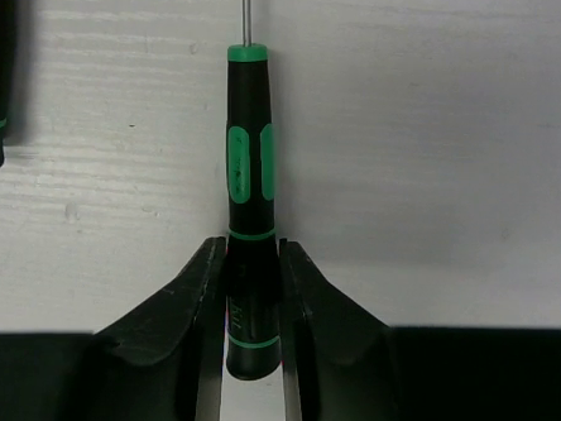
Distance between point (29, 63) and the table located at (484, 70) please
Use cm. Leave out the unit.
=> 12.1
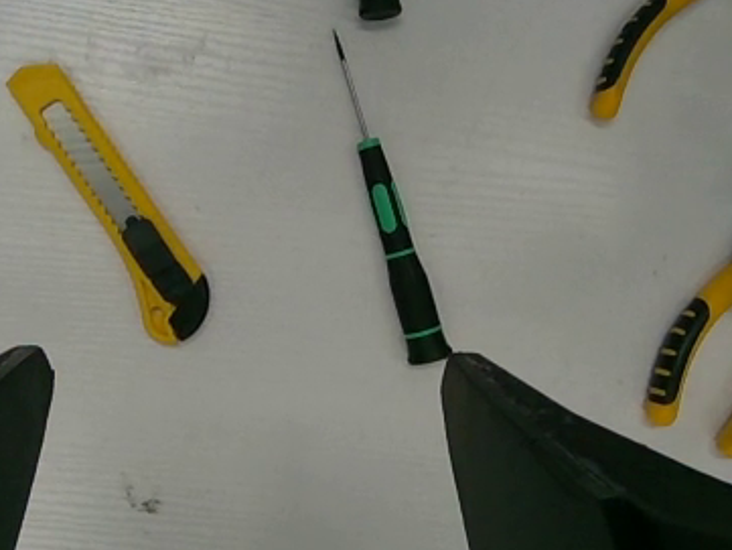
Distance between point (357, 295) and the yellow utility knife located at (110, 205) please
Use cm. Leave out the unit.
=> 11.1
